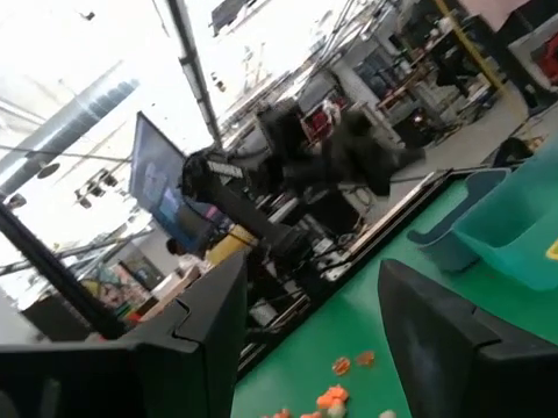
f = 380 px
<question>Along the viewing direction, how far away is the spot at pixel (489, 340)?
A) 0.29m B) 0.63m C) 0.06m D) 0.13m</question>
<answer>C</answer>
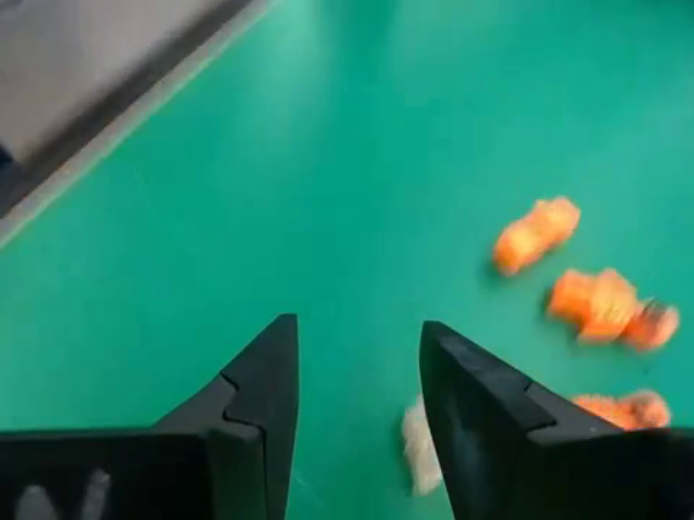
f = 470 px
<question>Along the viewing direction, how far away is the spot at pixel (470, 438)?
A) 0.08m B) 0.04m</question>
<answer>A</answer>
